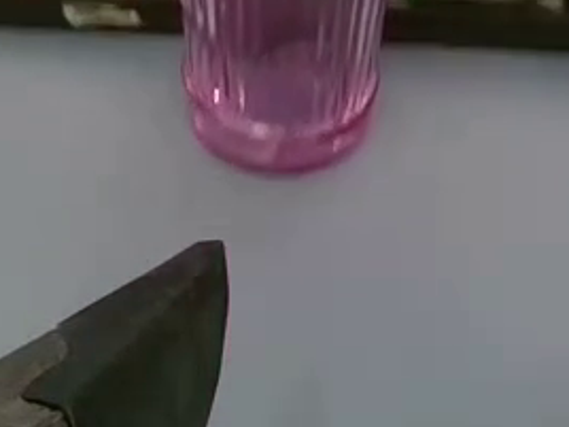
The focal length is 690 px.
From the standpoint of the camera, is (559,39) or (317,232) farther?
(559,39)

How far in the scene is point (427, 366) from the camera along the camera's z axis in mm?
188

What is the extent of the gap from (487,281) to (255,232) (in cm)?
7.1

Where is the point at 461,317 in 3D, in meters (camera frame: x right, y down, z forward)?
(0.051, 0.030, 0.196)

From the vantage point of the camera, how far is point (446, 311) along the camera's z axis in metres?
0.198

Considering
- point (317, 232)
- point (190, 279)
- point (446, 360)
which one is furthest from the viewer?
point (317, 232)

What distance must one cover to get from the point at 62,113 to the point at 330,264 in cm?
10.5

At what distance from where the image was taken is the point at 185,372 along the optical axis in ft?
0.293

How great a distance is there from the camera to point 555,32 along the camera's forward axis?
255 mm

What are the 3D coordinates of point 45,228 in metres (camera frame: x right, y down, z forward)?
(-0.070, 0.004, 0.209)

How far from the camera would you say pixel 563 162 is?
23.1 cm

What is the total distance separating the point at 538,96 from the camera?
248 millimetres

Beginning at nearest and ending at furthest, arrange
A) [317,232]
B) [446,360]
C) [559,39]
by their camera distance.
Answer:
[446,360], [317,232], [559,39]

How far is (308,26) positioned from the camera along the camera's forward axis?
7.39 inches

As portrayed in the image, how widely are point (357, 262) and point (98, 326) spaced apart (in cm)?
13.4

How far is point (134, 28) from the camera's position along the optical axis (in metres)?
0.256

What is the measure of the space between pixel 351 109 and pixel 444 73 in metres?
0.056

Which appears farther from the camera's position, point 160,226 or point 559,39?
point 559,39

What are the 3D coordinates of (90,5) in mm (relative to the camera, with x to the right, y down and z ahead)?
(-70, -75, 249)

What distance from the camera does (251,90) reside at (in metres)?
0.206

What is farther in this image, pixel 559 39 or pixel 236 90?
pixel 559 39

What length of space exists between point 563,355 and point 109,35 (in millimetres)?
190

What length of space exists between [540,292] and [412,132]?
70 mm
